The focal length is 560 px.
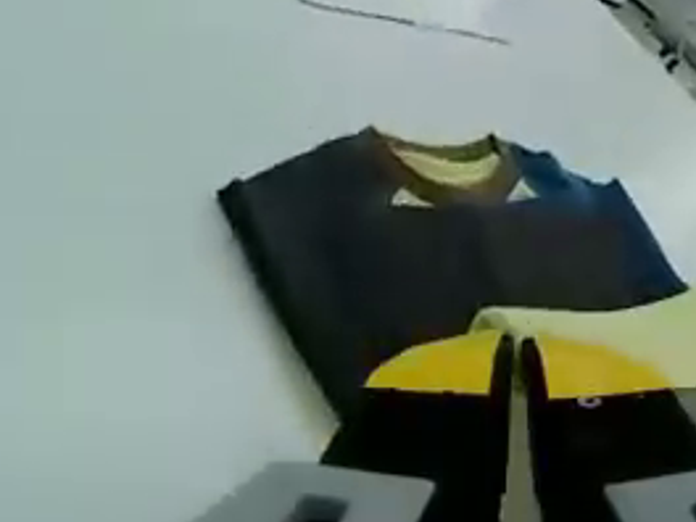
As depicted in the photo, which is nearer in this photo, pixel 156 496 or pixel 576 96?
pixel 156 496

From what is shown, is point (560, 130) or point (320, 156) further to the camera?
point (560, 130)

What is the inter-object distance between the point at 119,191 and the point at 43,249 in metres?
0.054

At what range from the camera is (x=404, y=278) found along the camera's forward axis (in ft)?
1.003

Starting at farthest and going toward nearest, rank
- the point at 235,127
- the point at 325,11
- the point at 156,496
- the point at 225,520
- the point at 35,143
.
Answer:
the point at 325,11
the point at 235,127
the point at 35,143
the point at 156,496
the point at 225,520

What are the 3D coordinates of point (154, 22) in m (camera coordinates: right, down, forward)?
(-0.142, -0.149, 0.344)

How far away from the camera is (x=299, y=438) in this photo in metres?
0.234

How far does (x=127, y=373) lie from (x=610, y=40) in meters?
0.858

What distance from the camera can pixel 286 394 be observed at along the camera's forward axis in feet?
0.804

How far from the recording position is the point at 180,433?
215 mm

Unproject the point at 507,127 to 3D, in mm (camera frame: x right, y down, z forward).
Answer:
(138, -115, 460)

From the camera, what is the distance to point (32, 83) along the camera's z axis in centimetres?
27.1

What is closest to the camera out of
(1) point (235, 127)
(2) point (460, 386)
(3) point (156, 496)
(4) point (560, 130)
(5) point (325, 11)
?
(2) point (460, 386)

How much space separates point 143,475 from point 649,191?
0.515m

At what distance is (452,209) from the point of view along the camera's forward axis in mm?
357

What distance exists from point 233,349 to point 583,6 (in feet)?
2.937

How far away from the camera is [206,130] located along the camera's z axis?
315 mm

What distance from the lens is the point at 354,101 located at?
0.391 meters

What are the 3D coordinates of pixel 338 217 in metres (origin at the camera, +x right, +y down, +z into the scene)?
(-0.005, -0.024, 0.311)

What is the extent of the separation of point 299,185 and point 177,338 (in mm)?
120

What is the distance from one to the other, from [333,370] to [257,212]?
0.091 m

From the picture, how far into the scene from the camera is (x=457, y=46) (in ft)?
1.700

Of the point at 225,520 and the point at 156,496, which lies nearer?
the point at 225,520
